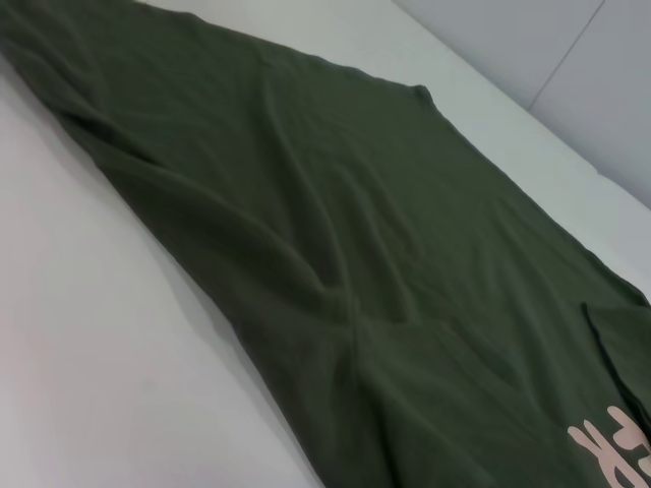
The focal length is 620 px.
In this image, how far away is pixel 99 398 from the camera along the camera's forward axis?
232mm

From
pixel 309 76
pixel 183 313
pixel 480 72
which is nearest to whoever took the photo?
pixel 183 313

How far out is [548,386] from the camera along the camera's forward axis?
14.89 inches

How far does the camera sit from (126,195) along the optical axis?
332 millimetres

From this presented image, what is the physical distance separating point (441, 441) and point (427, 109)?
53.7 centimetres

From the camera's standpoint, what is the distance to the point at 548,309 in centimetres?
46.7

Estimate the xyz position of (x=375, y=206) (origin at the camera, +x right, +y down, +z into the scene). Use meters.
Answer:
(0.043, -0.032, 0.468)

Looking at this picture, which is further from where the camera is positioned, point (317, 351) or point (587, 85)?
point (587, 85)

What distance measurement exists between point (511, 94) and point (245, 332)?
3.033 feet

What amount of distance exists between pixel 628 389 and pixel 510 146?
0.444m

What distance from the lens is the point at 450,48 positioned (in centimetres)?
114.8

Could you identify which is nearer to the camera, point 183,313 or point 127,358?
point 127,358

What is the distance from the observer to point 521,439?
320 mm

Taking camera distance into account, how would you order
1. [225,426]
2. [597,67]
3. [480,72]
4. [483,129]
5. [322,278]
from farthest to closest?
[480,72] → [597,67] → [483,129] → [322,278] → [225,426]

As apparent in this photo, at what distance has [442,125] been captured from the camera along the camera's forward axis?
2.345ft

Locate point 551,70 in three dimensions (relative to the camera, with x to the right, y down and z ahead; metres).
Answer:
(0.383, -0.294, 1.029)

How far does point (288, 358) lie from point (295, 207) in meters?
0.144

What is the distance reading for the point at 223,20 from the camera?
2.122 feet

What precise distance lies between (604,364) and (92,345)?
1.146 ft

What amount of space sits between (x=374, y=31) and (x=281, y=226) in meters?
0.660

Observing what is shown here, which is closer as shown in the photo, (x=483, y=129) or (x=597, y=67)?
(x=483, y=129)

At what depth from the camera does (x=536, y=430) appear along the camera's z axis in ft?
1.089

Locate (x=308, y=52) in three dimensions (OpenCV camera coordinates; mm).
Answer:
(-12, -223, 705)
